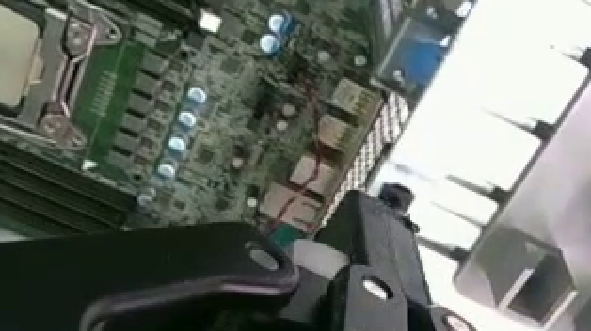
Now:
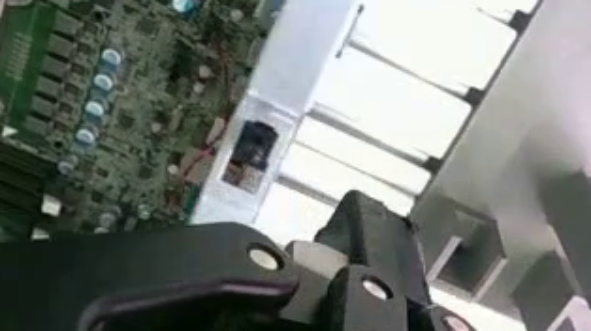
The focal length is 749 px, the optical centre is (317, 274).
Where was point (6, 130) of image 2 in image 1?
[87, 164]
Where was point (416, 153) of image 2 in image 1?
[485, 184]
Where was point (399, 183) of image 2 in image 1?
[468, 214]
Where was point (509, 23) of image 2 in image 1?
[580, 60]
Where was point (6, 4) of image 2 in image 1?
[95, 44]
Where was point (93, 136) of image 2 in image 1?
[173, 170]
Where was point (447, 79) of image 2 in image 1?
[516, 114]
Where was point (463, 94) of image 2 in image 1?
[532, 128]
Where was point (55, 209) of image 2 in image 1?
hidden
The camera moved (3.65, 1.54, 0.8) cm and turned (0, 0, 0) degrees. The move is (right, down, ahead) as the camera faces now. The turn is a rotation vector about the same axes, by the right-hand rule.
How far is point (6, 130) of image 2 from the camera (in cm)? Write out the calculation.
In image 1: (87, 164)
Lens distortion: small
Corrected for the turn = (87, 164) rotated by (0, 0, 0) degrees = (87, 164)
Disparity in x = 87 − 6 = 81 px
Pixels from centre = 87 − 317 = -230 px
Depth = (focal length × move right − pixels from centre × move ahead) / disparity = (749 × 3.65 − (-230) × 0.8) / 81 = (2733.85 − (-184)) / 81 = 2917.85 / 81 = 36.0 cm
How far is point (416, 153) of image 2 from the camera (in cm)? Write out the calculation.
In image 1: (485, 184)
Lens distortion: small
Corrected for the turn = (485, 184) rotated by (0, 0, 0) degrees = (485, 184)
Disparity in x = 485 − 416 = 69 px
Pixels from centre = 485 − 317 = 168 px
Depth = (focal length × move right − pixels from centre × move ahead) / disparity = (749 × 3.65 − 168 × 0.8) / 69 = (2733.85 − 134.4) / 69 = 2599.45 / 69 = 37.7 cm
